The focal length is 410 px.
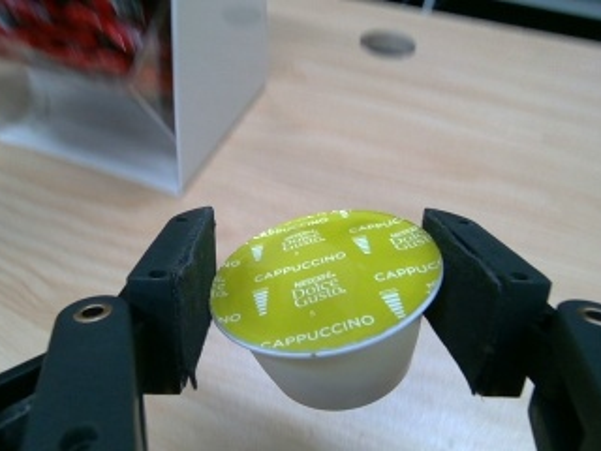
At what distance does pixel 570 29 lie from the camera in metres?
1.715

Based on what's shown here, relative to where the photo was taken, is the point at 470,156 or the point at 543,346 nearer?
the point at 543,346

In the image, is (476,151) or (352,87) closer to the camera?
(476,151)

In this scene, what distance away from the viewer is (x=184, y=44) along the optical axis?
18.9 centimetres

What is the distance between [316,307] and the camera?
8.5 cm

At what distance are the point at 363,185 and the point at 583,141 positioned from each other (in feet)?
0.544

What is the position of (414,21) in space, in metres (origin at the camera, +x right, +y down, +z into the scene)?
(0.109, -0.196, 0.396)

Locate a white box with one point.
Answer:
[139, 104]

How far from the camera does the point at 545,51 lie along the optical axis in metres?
0.373

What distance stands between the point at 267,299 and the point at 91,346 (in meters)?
0.039

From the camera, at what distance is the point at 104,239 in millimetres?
203

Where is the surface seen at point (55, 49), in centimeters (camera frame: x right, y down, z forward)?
(-9.5, -6.8, 15.2)

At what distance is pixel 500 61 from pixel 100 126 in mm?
325

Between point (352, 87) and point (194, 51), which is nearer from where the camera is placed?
point (194, 51)

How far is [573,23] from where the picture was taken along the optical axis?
1698mm

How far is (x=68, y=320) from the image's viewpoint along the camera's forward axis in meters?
0.066

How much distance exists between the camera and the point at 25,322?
0.563ft

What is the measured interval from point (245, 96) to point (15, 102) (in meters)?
0.147

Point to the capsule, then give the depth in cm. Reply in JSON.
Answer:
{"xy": [327, 301], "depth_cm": 8.6}
